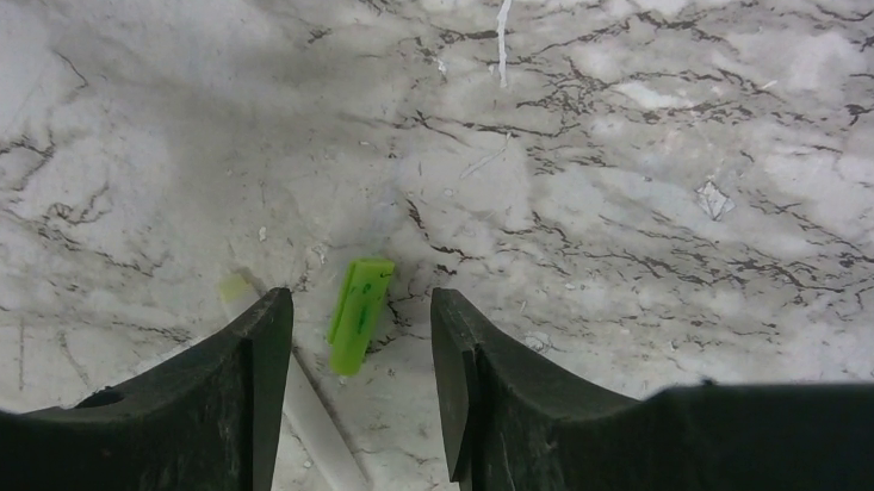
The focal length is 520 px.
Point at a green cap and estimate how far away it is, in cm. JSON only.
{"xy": [370, 271], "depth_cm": 16.8}
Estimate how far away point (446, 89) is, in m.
0.159
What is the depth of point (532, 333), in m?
0.171
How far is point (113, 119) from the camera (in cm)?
17.7
